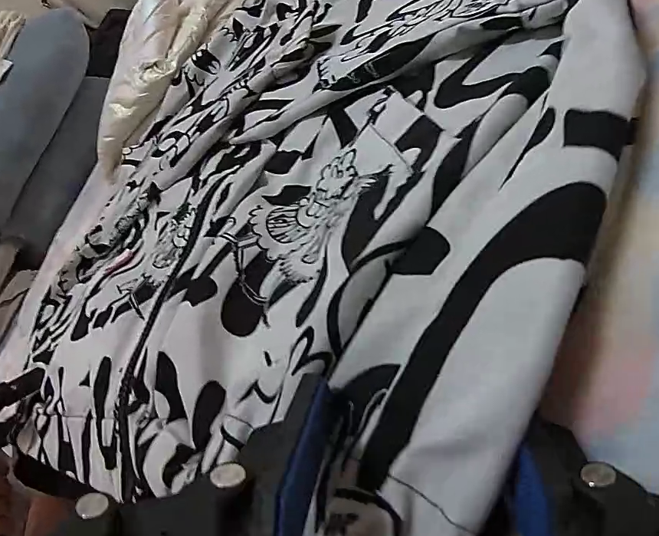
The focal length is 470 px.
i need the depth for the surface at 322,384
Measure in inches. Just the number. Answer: 4.4
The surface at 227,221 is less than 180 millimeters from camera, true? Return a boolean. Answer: false
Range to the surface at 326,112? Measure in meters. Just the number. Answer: 0.313
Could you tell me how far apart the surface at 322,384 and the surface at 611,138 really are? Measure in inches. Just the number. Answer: 3.8
